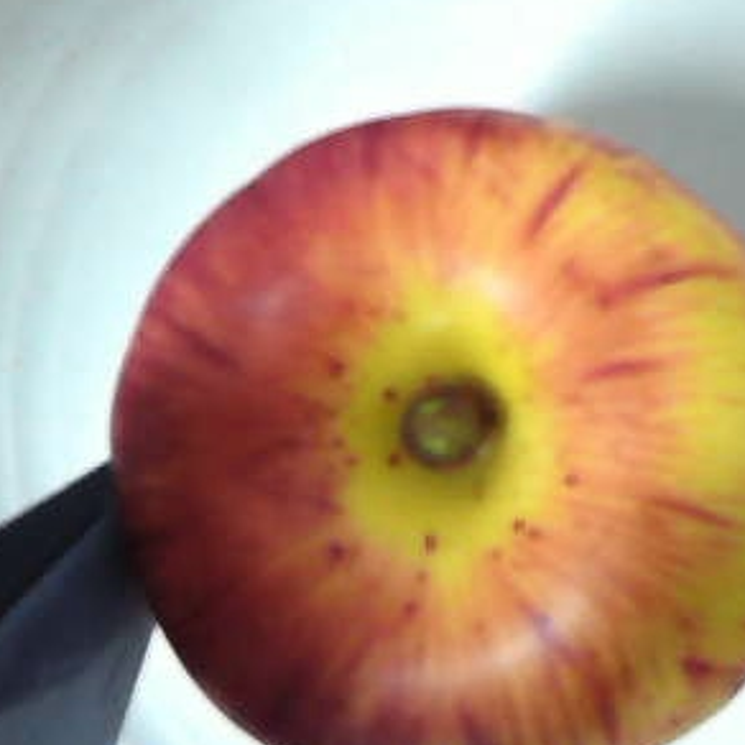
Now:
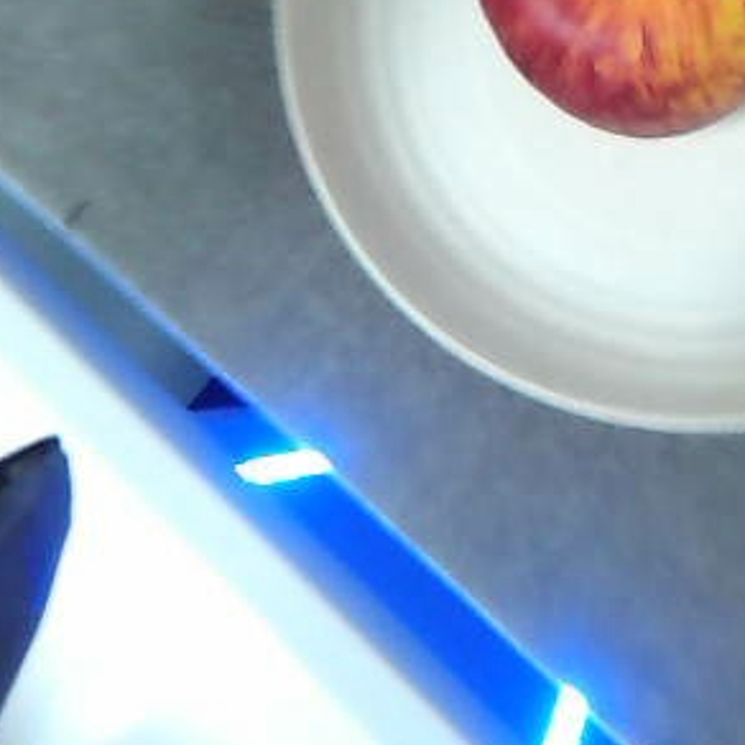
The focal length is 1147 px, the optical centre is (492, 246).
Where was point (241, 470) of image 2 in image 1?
out of view
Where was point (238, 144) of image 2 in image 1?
out of view
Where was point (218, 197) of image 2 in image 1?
out of view
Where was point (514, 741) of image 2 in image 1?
out of view
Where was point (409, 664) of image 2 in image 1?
out of view
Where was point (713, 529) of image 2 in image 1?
out of view
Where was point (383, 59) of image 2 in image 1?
hidden
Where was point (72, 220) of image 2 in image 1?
out of view
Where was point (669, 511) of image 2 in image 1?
out of view
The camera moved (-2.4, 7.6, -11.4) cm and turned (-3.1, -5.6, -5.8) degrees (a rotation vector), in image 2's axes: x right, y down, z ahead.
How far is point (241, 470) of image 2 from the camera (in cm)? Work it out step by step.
Same point in image 1: out of view, so can't triangulate
Depth ≈ 31.8 cm
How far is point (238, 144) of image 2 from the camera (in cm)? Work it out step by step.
Same point in image 1: out of view, so can't triangulate
Depth ≈ 31.5 cm
